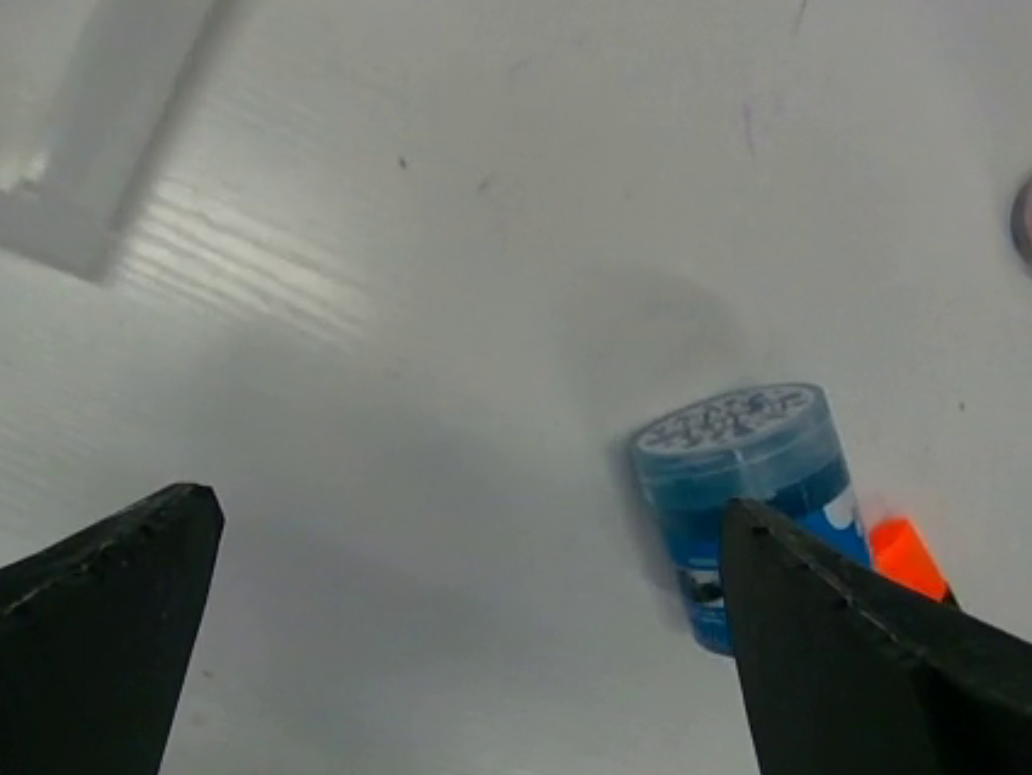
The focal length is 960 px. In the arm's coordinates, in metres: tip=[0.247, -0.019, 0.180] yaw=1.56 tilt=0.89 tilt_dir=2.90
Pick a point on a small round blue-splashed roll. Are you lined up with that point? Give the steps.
Small round blue-splashed roll: at (761, 445)
Spot straight below the gripper: (339, 445)
Error right in the image: about 0.119 m
Error up in the image: about 0.002 m
Image right, in the arm's axes = (cos(yaw), sin(yaw)) = (cos(1.56), sin(1.56)) = (0.011, 1.000)
Image up, in the arm's axes = (-sin(yaw), cos(yaw)) = (-1.000, 0.011)
Move = error right * image right + error up * image up = 0.119 * (0.011, 1.000) + 0.002 * (-1.000, 0.011) = (-0.001, 0.119) m
New position = tip + move = (0.247, -0.019) + (-0.001, 0.119) = (0.246, 0.100) m
Length of the move = sqrt((-0.001)^2 + 0.119^2) = 0.119 m
Lined up (within 0.02 m)? 0.119 >= 0.02, so no
